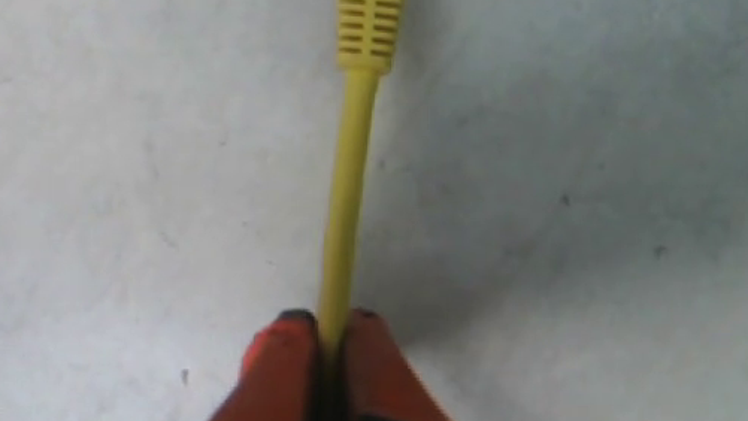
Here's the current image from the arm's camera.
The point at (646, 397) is 0.0 inches above the table.
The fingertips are 0.7 inches off the table.
